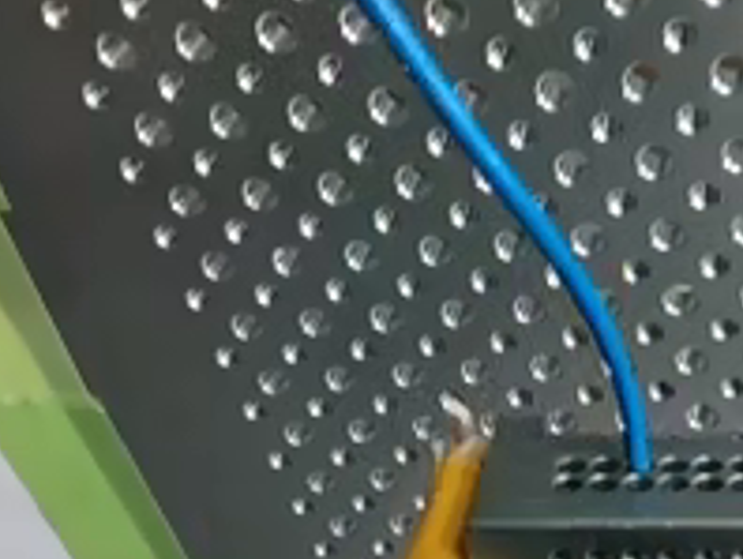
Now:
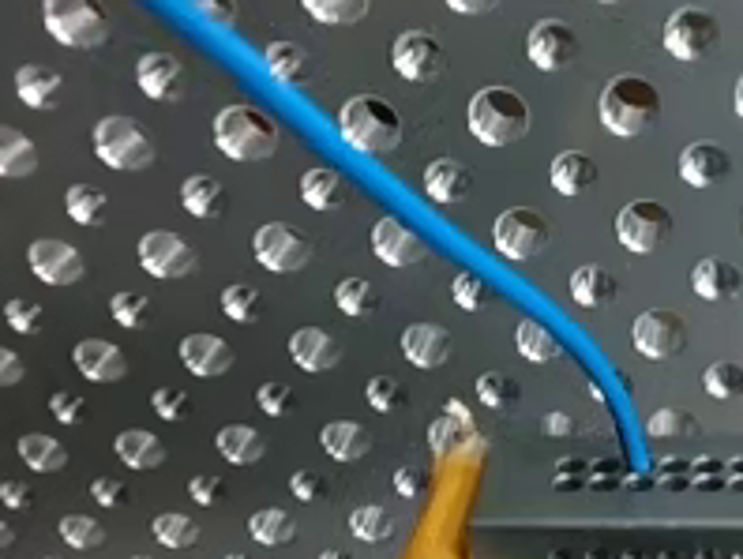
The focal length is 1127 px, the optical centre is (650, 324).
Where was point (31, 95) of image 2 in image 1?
out of view
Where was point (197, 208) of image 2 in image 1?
out of view
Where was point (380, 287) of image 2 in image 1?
[607, 36]
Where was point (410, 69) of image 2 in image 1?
out of view
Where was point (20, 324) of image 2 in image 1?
[326, 81]
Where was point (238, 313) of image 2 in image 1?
[495, 64]
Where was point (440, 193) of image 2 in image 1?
out of view
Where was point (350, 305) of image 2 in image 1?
[582, 54]
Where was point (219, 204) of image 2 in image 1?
out of view
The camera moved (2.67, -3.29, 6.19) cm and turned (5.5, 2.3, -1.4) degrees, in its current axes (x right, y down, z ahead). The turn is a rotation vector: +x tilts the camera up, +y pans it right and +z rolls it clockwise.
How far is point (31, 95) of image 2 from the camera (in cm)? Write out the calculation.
Same point in image 1: out of view, so can't triangulate
Estimated depth ≈ 17.6 cm
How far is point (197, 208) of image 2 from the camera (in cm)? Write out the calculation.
Same point in image 1: out of view, so can't triangulate
Estimated depth ≈ 18.3 cm
